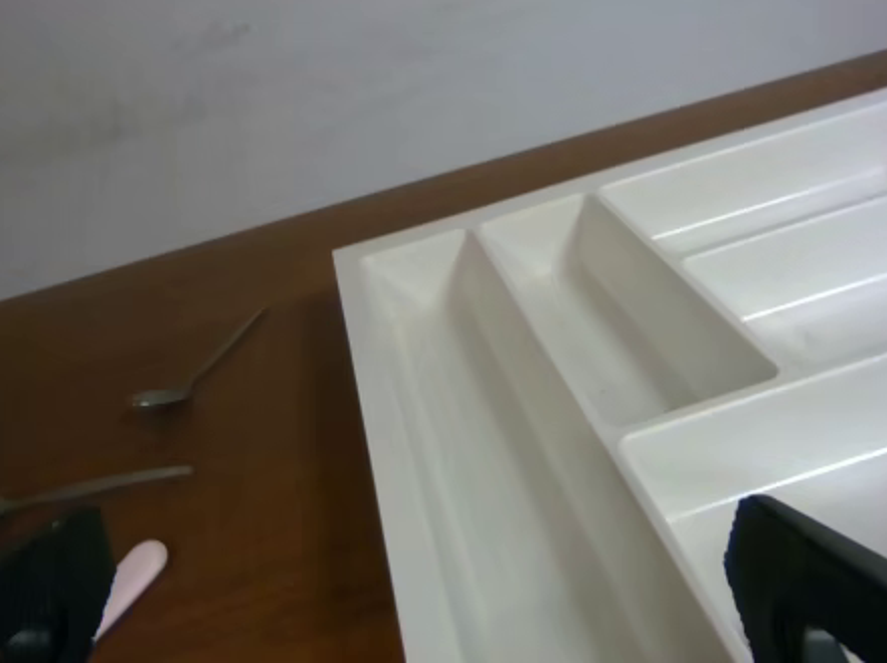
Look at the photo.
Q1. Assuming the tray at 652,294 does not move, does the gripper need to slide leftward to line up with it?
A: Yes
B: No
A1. B

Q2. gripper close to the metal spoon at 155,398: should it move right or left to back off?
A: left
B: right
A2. B

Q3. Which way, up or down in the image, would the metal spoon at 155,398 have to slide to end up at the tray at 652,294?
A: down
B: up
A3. B

